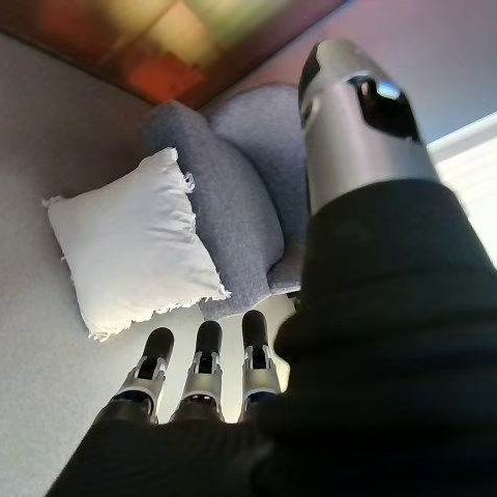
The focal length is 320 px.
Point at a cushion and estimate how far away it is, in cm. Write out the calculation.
Position in the image: (138, 259)
Endpoints: (112, 184), (157, 312)
Size in the image = √((157 − 112)² + (312 − 184)²) = 136 px
Physical size ≈ 32.5 cm
Depth = focal length × physical size ÷ size in the image = 320 × 32.5 ÷ 136 = 76.5 cm
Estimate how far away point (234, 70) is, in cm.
152.2
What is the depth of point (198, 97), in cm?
160.4
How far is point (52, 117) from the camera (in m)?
0.926
